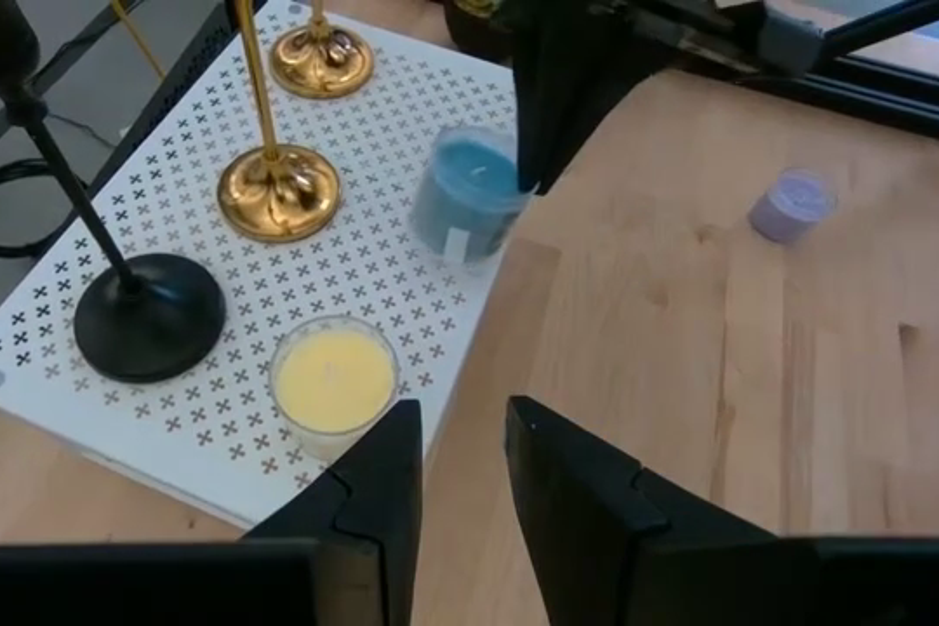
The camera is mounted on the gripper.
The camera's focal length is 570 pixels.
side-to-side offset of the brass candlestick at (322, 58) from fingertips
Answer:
6.3 cm left
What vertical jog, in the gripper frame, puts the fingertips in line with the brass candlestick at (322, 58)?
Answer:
8.9 cm up
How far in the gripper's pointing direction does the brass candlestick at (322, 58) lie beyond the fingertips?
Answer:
28.7 cm
